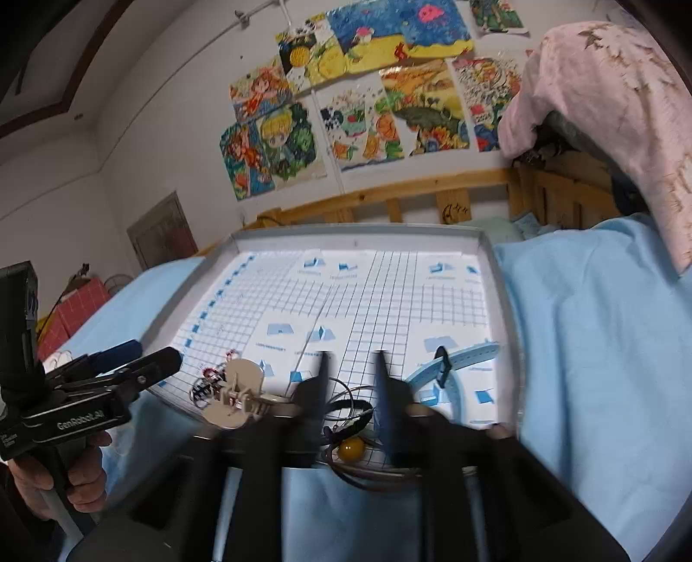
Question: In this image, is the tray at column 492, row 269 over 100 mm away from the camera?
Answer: Yep.

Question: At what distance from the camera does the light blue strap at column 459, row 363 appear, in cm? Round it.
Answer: It's 17 cm away.

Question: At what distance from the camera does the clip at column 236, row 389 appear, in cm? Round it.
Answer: About 15 cm from the camera.

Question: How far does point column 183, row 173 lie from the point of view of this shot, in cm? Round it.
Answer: 118 cm from the camera.

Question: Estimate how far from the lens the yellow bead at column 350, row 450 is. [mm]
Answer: About 131 mm from the camera.

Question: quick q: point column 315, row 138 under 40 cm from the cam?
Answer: Nope.

